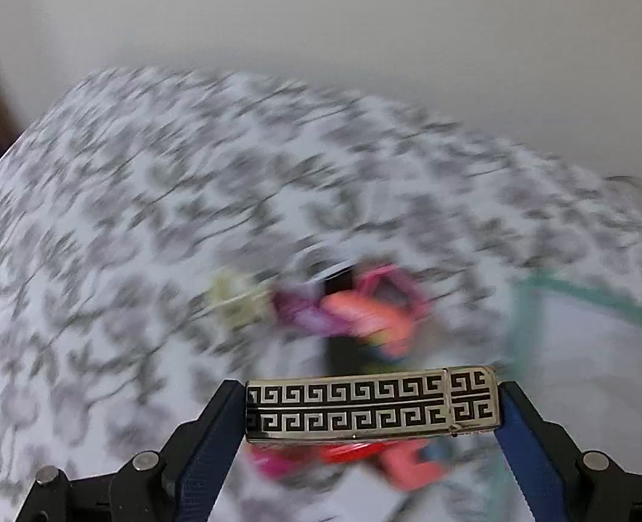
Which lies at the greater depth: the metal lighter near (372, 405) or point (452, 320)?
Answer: Of the metal lighter near (372, 405) and point (452, 320), the one farther from the camera is point (452, 320).
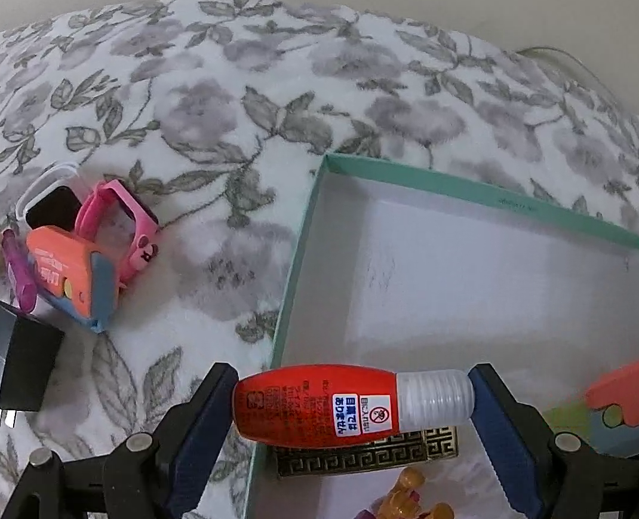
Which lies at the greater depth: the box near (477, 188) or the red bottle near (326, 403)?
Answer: Of the box near (477, 188) and the red bottle near (326, 403), the one farther from the camera is the box.
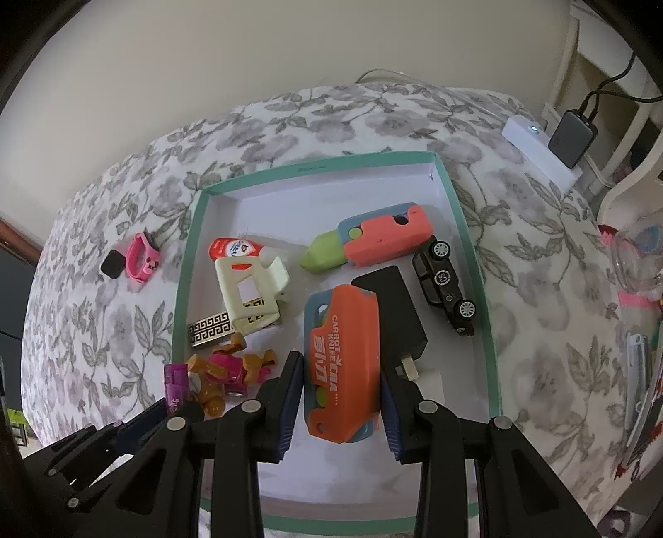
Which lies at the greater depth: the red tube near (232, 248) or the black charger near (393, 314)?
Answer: Of the red tube near (232, 248) and the black charger near (393, 314), the one farther from the camera is the red tube.
